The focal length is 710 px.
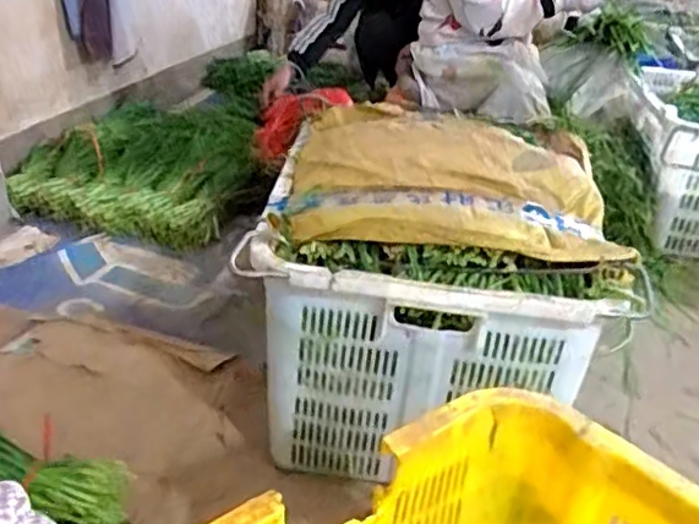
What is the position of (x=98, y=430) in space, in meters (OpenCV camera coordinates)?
(-0.409, 0.274, 1.134)

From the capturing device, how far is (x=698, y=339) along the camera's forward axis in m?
1.510

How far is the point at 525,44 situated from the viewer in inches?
81.73

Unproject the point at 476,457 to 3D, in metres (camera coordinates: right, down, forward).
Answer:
(0.122, 0.188, 0.690)

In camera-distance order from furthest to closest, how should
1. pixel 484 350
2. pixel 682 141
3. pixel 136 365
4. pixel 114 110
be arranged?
pixel 114 110
pixel 682 141
pixel 136 365
pixel 484 350

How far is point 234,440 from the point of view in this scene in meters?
1.082

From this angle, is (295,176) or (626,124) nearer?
(295,176)

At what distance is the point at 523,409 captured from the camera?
0.666 metres

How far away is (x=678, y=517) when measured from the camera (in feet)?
1.969

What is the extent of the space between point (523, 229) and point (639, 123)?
131.4 centimetres

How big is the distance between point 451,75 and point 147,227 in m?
0.930

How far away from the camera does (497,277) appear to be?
909 millimetres

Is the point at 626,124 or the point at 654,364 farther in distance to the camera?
the point at 626,124

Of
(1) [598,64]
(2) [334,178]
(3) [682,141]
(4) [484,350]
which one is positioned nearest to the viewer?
(4) [484,350]

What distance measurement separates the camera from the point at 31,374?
1.200 m

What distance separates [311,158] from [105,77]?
143.0 centimetres

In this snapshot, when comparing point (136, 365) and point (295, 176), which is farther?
point (136, 365)

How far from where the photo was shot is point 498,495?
0.710 metres

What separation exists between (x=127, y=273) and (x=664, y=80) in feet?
5.828

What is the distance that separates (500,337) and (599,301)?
0.121m

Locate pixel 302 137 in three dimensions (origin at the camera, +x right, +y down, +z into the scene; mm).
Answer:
(-89, -236, 1346)

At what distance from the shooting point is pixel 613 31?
6.804ft

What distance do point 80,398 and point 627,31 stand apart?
69.63 inches
